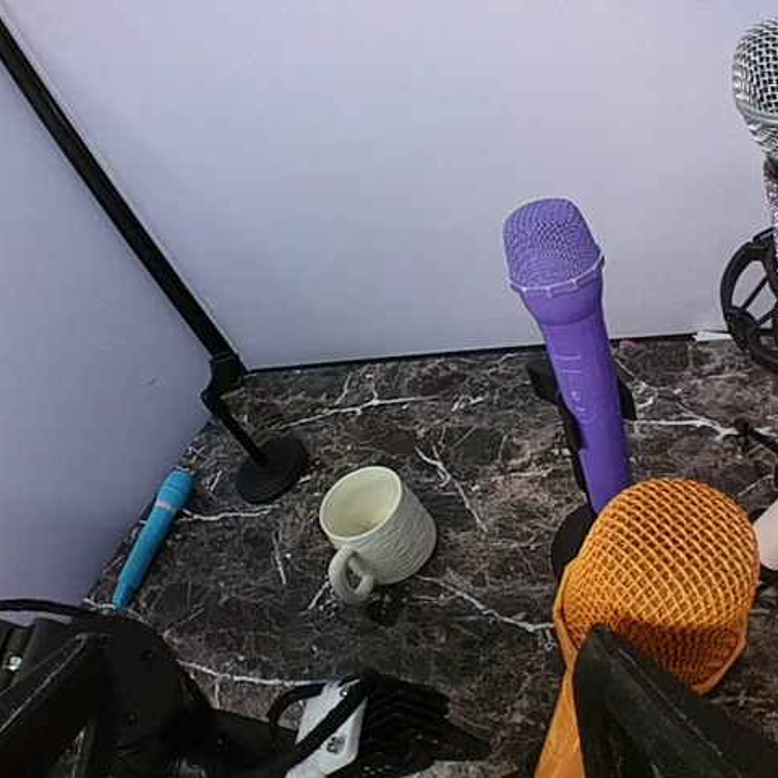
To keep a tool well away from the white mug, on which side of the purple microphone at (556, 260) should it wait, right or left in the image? right
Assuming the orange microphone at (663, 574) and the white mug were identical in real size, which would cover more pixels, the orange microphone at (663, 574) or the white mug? the orange microphone
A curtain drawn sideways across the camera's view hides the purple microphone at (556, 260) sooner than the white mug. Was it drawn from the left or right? right
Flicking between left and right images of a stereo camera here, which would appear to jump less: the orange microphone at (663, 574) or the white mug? the white mug
